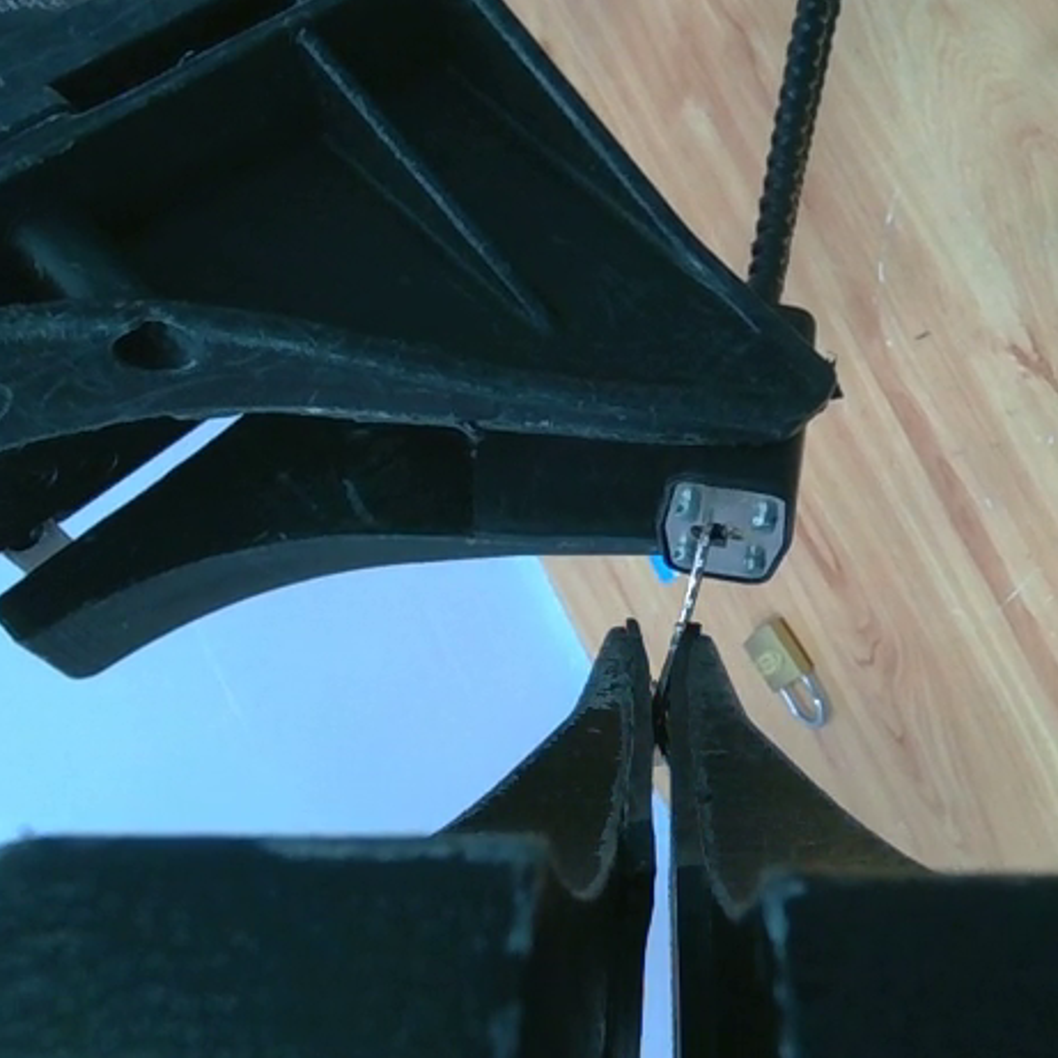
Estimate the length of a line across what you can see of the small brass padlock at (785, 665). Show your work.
Physical span ≈ 5.9 cm
Edges: (761, 628), (823, 724)
Span in pixels = √((823 - 761)² + (724 - 628)²) = 114 px
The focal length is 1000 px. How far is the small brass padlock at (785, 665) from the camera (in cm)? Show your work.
Depth = focal length × physical span / span in pixels = 1000 × 5.9 / 114 = 51.8 cm
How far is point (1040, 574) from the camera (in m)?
0.353
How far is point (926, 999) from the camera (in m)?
0.031
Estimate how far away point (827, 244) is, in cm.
37.2
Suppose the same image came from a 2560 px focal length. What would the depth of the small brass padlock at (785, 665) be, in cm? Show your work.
Depth = focal length × physical span / span in pixels = 2560 × 5.9 / 114 = 132.5 cm
